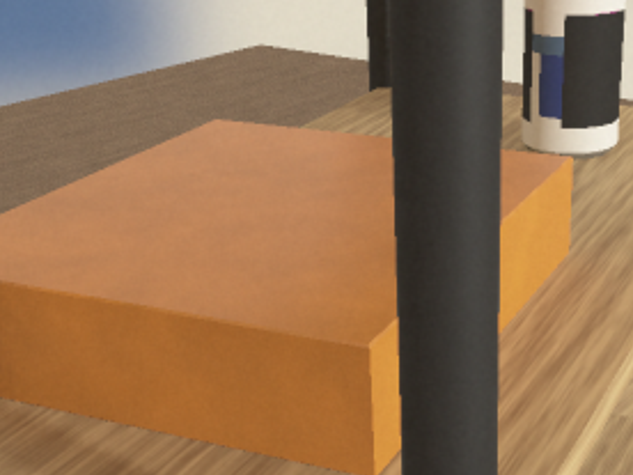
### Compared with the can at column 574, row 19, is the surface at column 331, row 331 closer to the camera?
yep

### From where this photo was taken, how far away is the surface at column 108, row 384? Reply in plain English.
In camera coordinates, the surface at column 108, row 384 has a depth of 37 cm.

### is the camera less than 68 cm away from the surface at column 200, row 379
yep

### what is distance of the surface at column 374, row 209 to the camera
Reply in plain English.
The surface at column 374, row 209 lies at roughly 42 cm from the camera.

